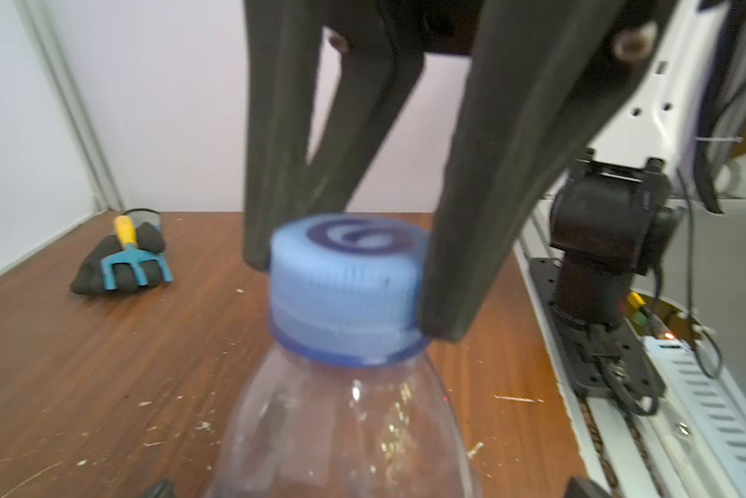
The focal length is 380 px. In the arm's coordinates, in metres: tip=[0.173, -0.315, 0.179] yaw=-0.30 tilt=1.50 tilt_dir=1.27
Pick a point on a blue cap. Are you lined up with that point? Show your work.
Blue cap: pixel (348, 278)
Going straight down, the gripper lands at: (364, 489)
Offset right in the image ≈ 0.002 m
Offset up in the image ≈ 0.000 m
Image right, in the arm's axes = (cos(yaw), sin(yaw)) = (cos(-0.30), sin(-0.30)) = (0.955, -0.296)
Image up, in the arm's axes = (-sin(yaw), cos(yaw)) = (0.296, 0.955)
Move = offset right × image right + offset up × image up = 0.002 × (0.955, -0.296) + 0.000 × (0.296, 0.955) = (0.002, -0.001) m
Target = tip + move = (0.173, -0.315) + (0.002, -0.001) = (0.175, -0.316) m
Length of the move = √(0.002² + (-0.001)²) = 0.002 m
Lined up (within 0.02 m)? 0.002 < 0.02, so yes
